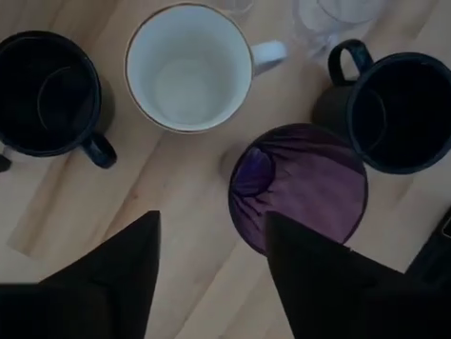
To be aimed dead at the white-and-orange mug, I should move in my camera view up.
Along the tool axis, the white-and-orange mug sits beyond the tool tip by 9.9 in.
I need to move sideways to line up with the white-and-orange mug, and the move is 0.3 in left.
